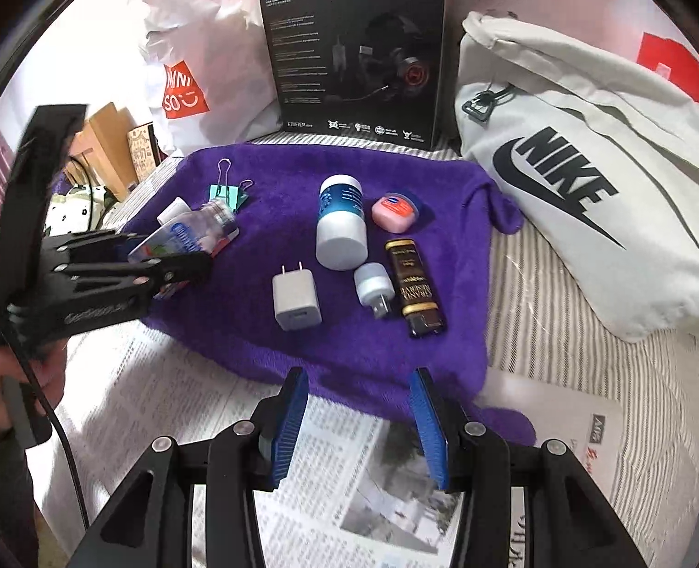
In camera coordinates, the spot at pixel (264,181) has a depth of 28.3 cm.
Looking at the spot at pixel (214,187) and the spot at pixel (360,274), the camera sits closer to the spot at pixel (360,274).
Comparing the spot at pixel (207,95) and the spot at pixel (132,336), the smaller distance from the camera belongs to the spot at pixel (132,336).
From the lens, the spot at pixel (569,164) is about 15.4 cm away.
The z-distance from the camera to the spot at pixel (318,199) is 25.7 cm.
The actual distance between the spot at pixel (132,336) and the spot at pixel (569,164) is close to 39.3 cm.
